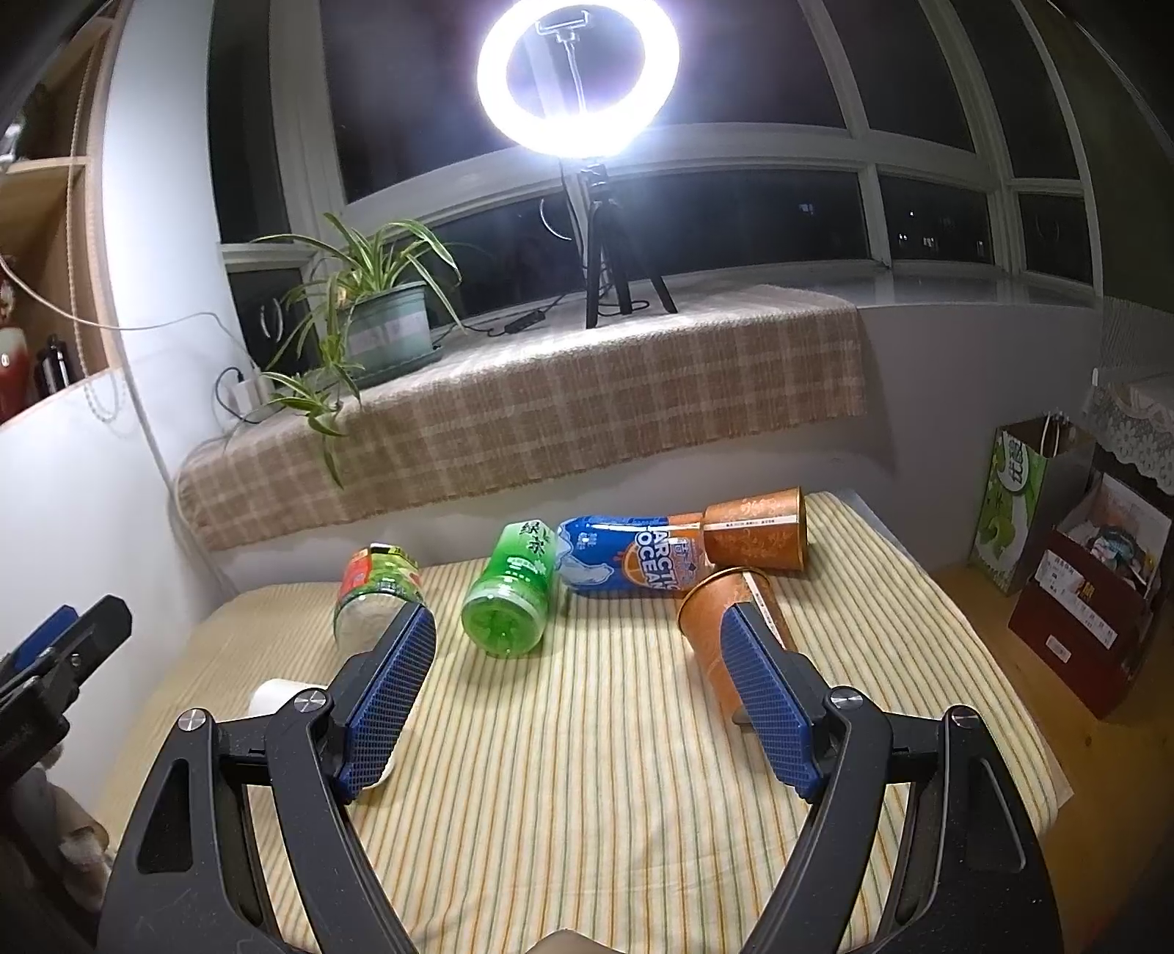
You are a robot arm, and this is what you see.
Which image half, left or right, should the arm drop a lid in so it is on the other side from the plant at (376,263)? right
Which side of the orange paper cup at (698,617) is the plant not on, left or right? right
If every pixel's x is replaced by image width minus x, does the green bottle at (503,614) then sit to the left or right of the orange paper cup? right
